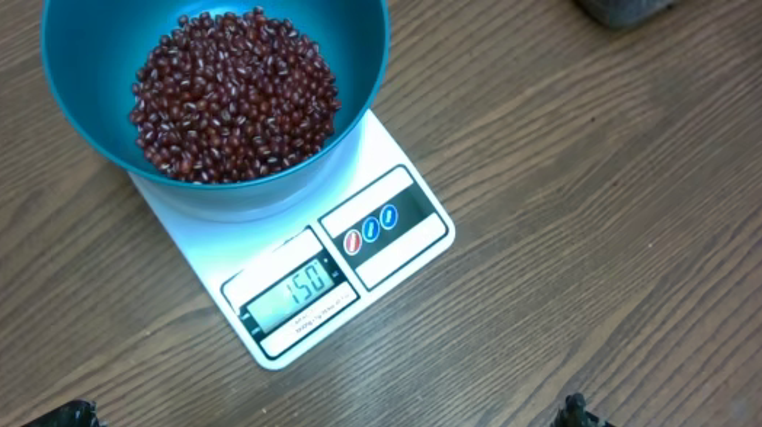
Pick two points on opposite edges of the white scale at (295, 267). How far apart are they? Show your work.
Physical span ≈ 15.1 cm
Edges: (199, 277), (394, 142)
Span in pixels = √((394 - 199)² + (277 - 142)²) = 237 px
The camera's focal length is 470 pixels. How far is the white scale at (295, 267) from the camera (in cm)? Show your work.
Depth = focal length × physical span / span in pixels = 470 × 15.1 / 237 = 29.9 cm
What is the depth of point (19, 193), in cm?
31.3
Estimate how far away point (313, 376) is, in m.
0.30
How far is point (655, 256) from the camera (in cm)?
32.9
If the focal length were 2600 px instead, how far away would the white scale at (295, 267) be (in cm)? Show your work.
Depth = focal length × physical span / span in pixels = 2600 × 15.1 / 237 = 165.7 cm
